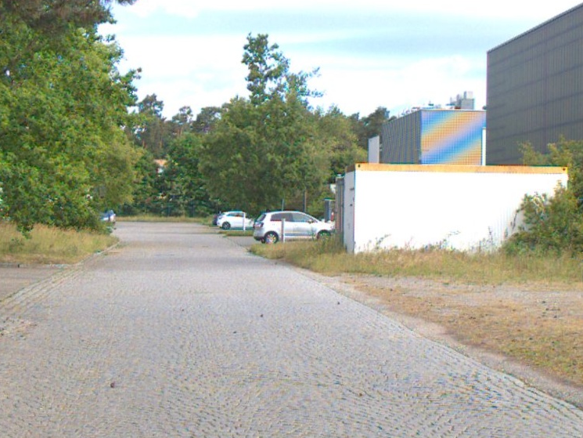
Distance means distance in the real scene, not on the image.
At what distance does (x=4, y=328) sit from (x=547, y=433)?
28.5 feet

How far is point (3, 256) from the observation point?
115 ft

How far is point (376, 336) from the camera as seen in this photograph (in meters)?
16.1

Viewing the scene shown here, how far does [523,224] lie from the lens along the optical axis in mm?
36532

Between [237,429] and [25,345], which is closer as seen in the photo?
[237,429]

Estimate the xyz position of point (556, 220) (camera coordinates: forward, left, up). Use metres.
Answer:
(36.05, -7.38, -0.05)

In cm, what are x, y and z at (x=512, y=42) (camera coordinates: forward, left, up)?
(6850, -1175, 898)

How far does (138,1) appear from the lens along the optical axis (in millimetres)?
17218

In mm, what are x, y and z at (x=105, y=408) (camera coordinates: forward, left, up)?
(9731, 1444, -1400)

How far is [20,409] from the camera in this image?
9.75 m

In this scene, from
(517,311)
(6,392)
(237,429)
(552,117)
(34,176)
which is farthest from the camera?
(552,117)

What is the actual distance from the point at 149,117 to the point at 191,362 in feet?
79.6

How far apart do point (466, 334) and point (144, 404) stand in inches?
290

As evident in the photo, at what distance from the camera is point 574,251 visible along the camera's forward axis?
35.4m

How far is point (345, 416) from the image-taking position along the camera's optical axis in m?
9.57

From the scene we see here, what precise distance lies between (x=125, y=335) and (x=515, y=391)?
6.03m

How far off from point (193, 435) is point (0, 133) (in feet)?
84.9

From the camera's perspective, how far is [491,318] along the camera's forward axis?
1894 centimetres

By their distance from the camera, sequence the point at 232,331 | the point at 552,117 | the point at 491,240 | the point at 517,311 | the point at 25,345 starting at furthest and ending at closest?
the point at 552,117
the point at 491,240
the point at 517,311
the point at 232,331
the point at 25,345

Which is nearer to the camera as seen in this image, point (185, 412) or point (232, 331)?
point (185, 412)

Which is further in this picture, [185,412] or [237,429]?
[185,412]

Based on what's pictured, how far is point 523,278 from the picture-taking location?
28883 millimetres

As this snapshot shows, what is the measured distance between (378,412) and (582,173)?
98.6 ft
